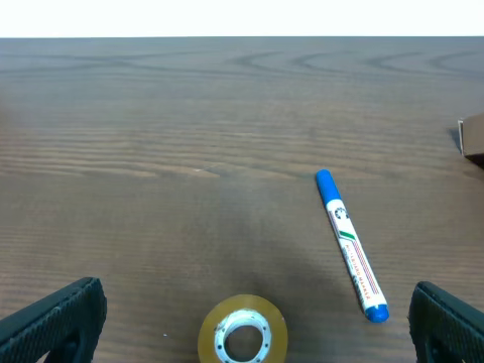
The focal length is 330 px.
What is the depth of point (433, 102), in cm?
41.1
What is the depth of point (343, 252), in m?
0.262
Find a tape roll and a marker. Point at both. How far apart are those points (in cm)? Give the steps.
Tape roll: pixel (244, 311), depth ≈ 21.5 cm
Marker: pixel (365, 281), depth ≈ 23.1 cm
Difference across the image ≈ 8.6 cm
Depth difference = 23.1 - 21.5 = 1.6 cm
Total distance = sqrt(difference across the image^2 + depth difference^2) = sqrt(8.6^2 + 1.6^2) = 8.7 cm
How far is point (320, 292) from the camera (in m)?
0.240
